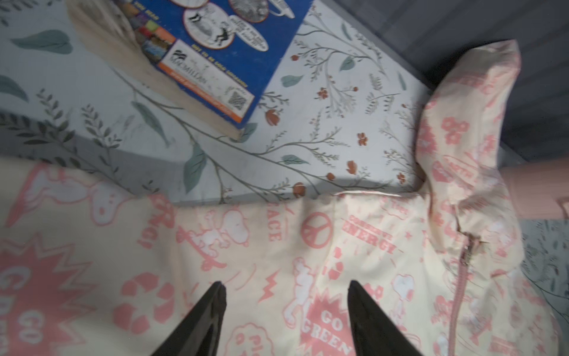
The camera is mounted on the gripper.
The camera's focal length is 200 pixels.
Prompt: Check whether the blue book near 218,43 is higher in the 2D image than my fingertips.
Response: Yes.

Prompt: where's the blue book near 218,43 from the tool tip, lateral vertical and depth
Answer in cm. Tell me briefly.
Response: 5.4 centimeters to the left, 10.6 centimeters up and 13.1 centimeters forward in the gripper frame.

